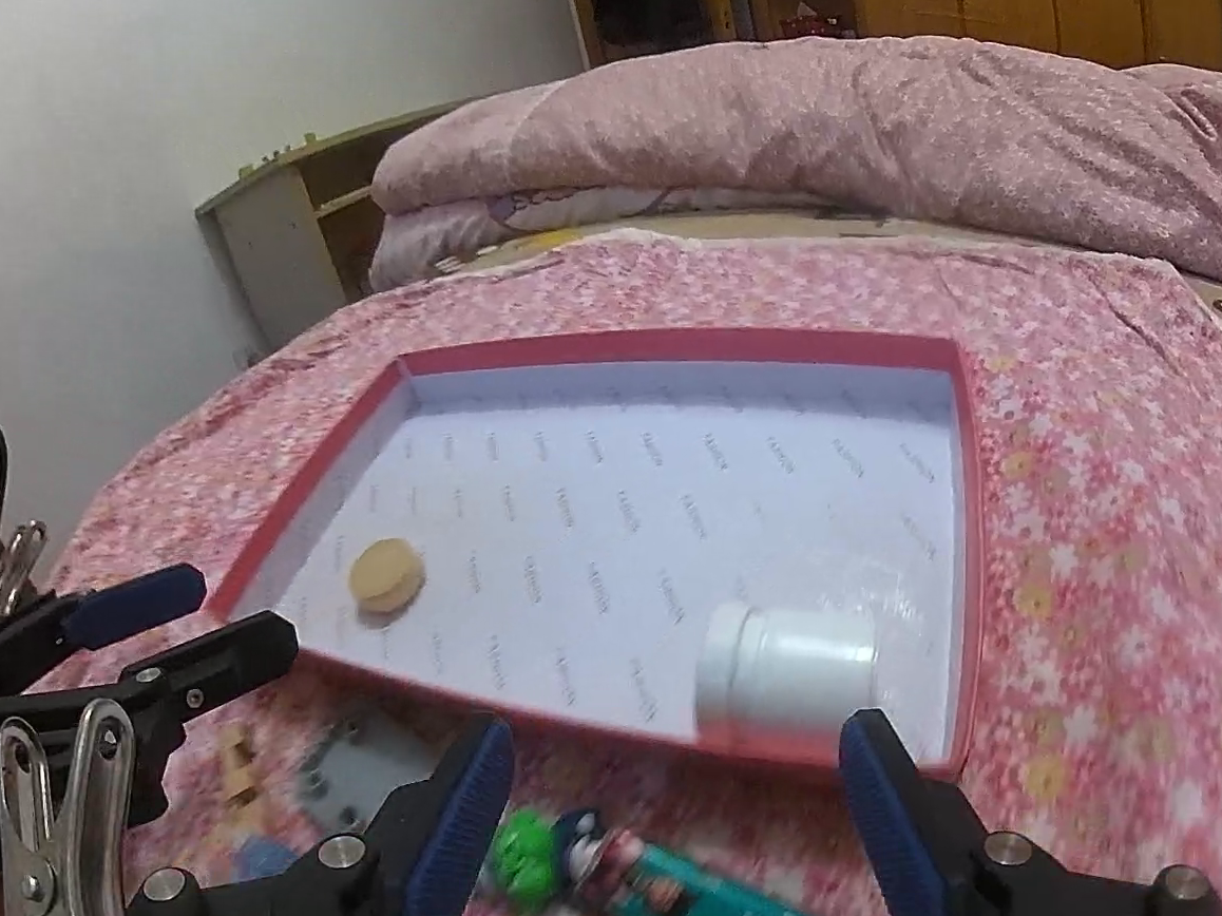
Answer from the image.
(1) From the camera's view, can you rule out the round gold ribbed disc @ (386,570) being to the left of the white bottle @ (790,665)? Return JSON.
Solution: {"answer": "no"}
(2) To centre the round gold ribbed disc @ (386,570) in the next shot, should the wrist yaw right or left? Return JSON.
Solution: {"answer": "left"}
